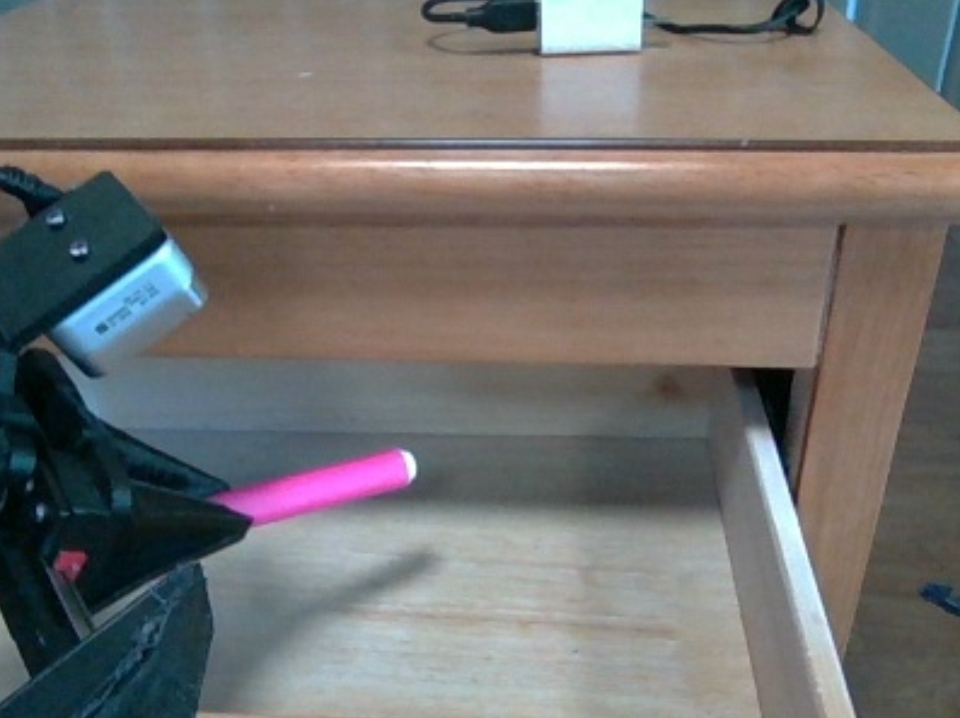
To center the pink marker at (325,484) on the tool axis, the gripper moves 3.0 in left and 5.5 in down.
